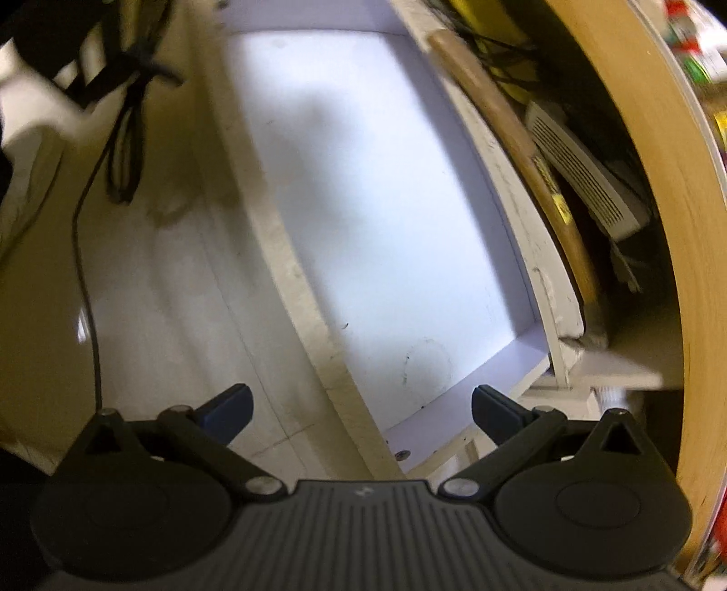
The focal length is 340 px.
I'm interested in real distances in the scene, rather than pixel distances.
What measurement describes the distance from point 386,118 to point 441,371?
9.33 inches

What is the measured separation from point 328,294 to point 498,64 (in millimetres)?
247

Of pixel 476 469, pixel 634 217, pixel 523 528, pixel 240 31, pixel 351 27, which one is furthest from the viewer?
pixel 351 27

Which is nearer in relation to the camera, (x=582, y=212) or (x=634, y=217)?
(x=634, y=217)

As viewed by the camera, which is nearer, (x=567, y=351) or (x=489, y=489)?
(x=489, y=489)

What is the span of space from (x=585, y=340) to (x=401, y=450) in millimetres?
183

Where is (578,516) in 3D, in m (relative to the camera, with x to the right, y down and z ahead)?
(0.037, 0.036, 0.040)

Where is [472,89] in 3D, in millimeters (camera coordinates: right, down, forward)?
(82, -161, 204)

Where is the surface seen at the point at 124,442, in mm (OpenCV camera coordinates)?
(-56, 32, 60)

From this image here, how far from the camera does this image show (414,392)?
26.8 cm

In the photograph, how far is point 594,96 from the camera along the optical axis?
0.659 ft

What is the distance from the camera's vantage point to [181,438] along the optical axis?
6.9 centimetres

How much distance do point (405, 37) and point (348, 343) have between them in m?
0.363

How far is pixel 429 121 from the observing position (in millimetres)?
308

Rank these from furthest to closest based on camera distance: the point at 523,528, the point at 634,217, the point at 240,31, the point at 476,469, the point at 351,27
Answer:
the point at 351,27, the point at 240,31, the point at 634,217, the point at 476,469, the point at 523,528

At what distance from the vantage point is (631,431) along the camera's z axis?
64 mm

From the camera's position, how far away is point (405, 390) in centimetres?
26.4

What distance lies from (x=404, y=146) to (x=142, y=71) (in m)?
0.238

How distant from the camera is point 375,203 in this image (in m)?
0.268

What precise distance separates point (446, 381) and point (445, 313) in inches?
2.33

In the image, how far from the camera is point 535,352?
0.274 m

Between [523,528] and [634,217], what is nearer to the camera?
[523,528]

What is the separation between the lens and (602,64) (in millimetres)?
112
